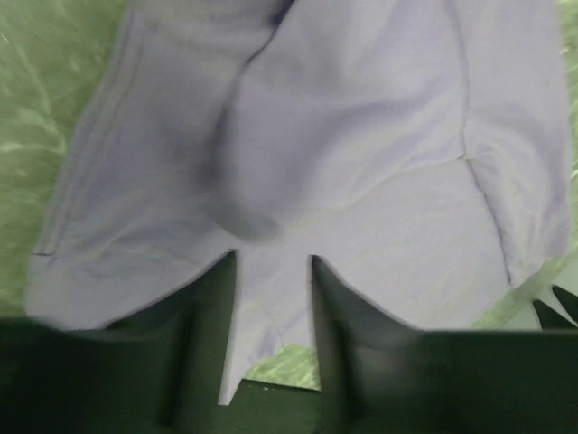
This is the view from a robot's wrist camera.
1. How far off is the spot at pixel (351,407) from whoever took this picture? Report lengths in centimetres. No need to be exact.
6 centimetres
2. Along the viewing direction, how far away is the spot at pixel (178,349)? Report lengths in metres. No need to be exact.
0.07 metres
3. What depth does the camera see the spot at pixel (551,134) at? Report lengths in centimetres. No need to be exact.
36 centimetres
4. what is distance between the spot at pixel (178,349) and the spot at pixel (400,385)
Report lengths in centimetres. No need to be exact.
5 centimetres
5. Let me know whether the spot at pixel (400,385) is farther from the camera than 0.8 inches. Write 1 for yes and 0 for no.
1
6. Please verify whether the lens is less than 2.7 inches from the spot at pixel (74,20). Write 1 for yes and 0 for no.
0
